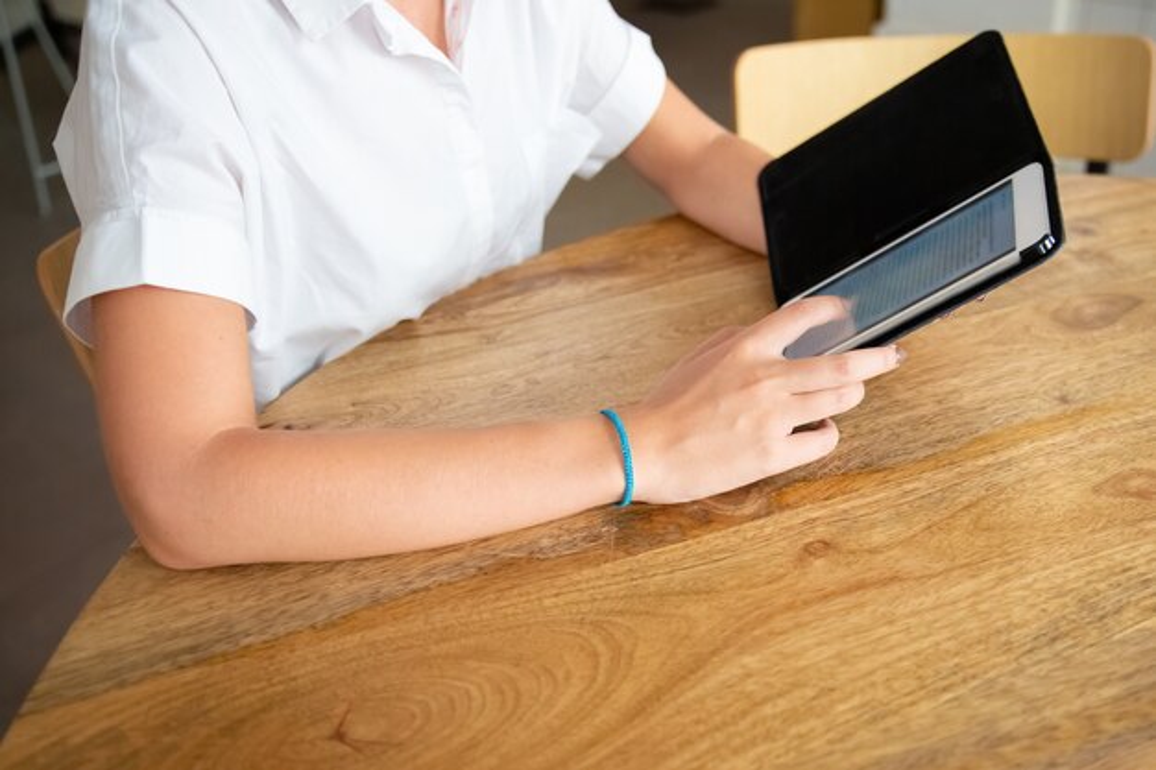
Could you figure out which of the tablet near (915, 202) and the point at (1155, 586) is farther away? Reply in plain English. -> Of the tablet near (915, 202) and the point at (1155, 586), the one farther from the camera is the tablet near (915, 202).
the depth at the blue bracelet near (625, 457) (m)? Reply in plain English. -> The camera sees the blue bracelet near (625, 457) at a depth of 1.035 m.
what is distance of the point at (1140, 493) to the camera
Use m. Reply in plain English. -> The point at (1140, 493) sits 1.016 m from the camera.
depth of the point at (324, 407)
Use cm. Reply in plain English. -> The estimated depth of the point at (324, 407) from the camera is 115.3 cm.
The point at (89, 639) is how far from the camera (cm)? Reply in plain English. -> From the lens, the point at (89, 639) is about 98.1 cm away.
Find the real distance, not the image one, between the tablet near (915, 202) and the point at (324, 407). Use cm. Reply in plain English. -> A straight line from the tablet near (915, 202) to the point at (324, 407) would be 37.1 cm long.
